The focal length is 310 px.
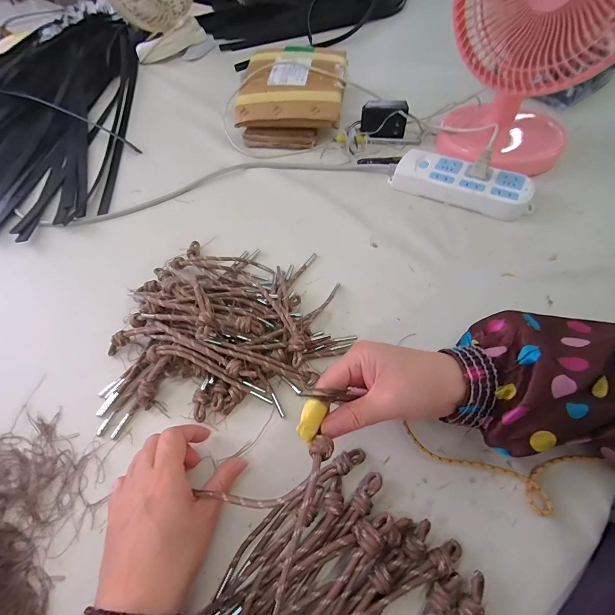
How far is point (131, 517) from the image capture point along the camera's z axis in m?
0.208

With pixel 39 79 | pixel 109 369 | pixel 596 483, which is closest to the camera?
pixel 596 483

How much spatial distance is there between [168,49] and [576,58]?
881 mm

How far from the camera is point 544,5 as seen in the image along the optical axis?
1.146ft

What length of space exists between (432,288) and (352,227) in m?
0.136

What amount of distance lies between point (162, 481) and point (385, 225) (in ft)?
1.249

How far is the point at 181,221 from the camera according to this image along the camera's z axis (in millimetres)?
454

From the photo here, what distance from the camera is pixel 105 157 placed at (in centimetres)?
55.3

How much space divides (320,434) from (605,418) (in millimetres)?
196

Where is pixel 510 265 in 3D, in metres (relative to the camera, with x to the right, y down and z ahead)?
(0.248, -0.051, 0.375)

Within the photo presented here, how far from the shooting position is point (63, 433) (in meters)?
0.295

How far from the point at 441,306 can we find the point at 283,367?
0.640ft

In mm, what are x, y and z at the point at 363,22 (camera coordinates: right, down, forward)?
(148, -757, 815)

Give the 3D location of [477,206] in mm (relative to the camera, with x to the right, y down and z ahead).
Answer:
(233, -138, 420)

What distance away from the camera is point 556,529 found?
0.747ft

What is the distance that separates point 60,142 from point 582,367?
0.826 metres

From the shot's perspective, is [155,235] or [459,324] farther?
[155,235]

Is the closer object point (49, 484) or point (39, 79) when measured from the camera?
point (49, 484)

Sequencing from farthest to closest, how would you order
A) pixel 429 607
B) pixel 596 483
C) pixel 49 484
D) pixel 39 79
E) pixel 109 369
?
pixel 39 79 > pixel 109 369 > pixel 49 484 > pixel 596 483 > pixel 429 607

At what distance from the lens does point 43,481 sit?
272 mm

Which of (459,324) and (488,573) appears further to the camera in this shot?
(459,324)

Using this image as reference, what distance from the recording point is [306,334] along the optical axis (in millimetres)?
329

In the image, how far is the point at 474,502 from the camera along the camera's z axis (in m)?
0.247
